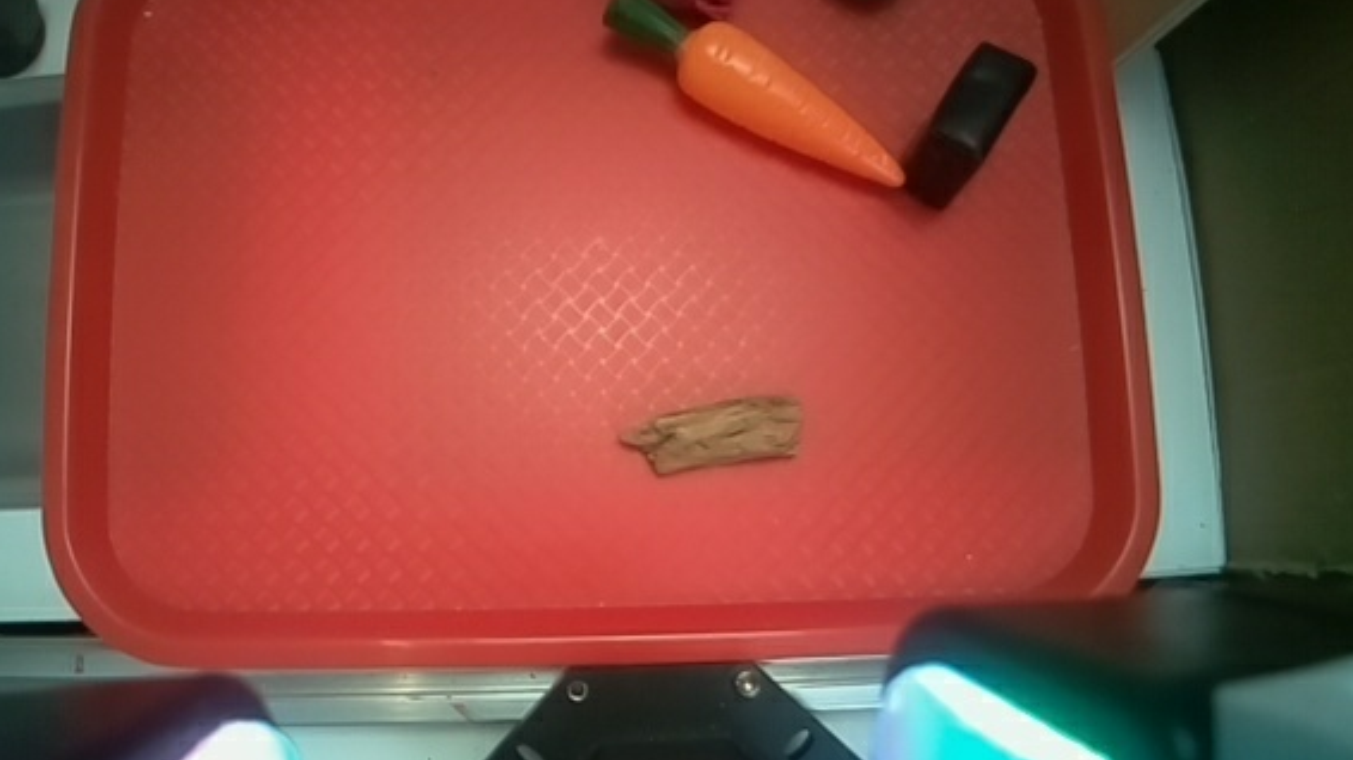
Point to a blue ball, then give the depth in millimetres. not found
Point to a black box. (971,123)
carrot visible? yes
